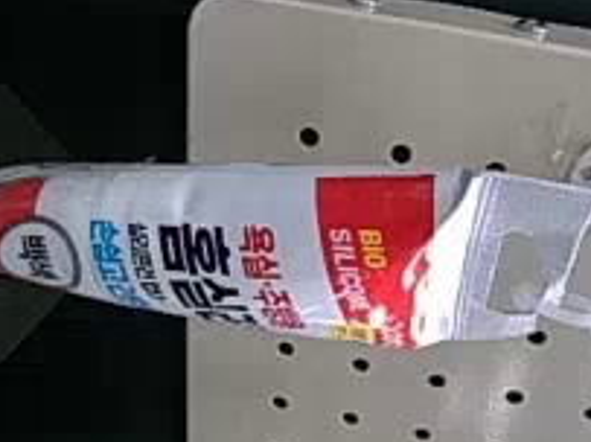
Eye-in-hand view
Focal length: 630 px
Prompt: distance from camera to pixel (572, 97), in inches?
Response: Pixel (572, 97) sits about 6.8in away.

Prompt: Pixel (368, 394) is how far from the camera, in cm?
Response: That's 24.3cm.

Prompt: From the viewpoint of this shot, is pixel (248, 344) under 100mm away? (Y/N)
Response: N.

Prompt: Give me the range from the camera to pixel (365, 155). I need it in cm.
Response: 19.6cm, roughly.

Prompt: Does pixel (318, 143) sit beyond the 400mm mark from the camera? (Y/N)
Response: N.

